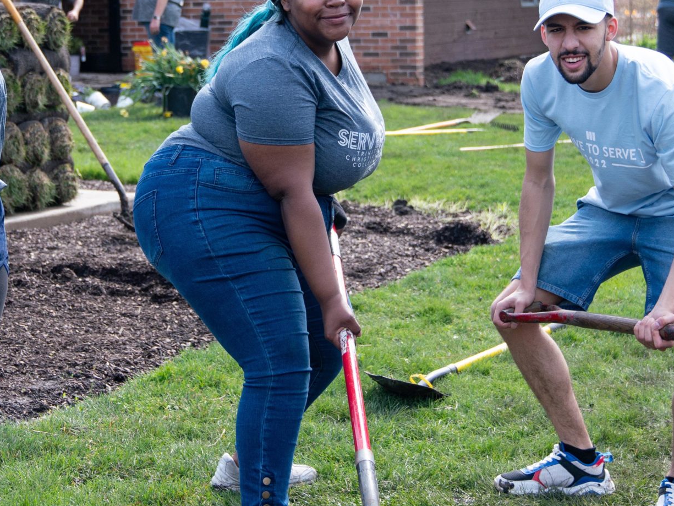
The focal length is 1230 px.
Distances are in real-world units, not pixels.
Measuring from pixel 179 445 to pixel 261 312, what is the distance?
138 centimetres

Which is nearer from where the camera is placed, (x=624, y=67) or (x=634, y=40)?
(x=624, y=67)

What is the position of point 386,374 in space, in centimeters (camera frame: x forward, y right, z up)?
(531, 21, -52)

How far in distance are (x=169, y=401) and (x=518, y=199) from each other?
15.9ft

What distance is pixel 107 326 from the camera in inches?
239

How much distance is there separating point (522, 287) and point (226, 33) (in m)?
14.4

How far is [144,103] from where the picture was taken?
14344 mm

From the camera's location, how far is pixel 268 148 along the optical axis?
312cm

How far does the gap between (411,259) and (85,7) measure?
41.6 ft

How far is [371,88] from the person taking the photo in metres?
18.0

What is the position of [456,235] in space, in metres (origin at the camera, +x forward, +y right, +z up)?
(8.07, 0.78, 0.11)

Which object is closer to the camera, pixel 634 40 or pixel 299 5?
pixel 299 5

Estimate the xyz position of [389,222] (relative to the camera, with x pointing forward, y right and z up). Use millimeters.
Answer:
(8526, 364, 214)

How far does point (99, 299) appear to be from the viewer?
21.5 ft

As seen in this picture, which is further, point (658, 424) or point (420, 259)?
point (420, 259)

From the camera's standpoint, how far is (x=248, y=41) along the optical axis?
3228 mm

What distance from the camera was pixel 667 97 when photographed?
146 inches

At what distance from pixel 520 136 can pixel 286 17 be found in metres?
9.60

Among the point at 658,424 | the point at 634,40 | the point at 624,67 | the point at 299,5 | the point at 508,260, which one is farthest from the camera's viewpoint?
the point at 634,40

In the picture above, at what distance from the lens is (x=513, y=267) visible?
7.14 meters

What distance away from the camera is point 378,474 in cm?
425

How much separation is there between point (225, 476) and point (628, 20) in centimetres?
2709

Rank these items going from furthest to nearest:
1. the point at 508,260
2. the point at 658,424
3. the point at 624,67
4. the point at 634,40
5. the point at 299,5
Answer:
the point at 634,40 → the point at 508,260 → the point at 658,424 → the point at 624,67 → the point at 299,5
